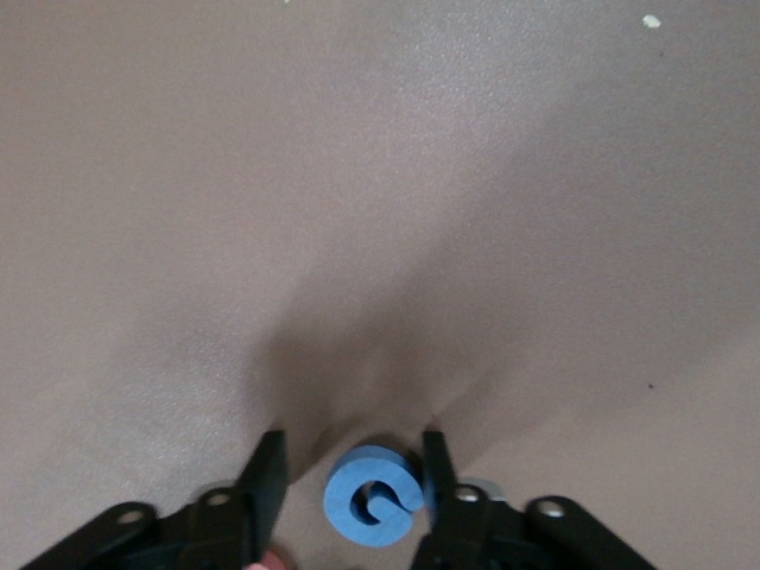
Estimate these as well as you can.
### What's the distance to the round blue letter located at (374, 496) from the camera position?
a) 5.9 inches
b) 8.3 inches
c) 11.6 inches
a) 5.9 inches

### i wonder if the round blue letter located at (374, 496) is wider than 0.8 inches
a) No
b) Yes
b) Yes

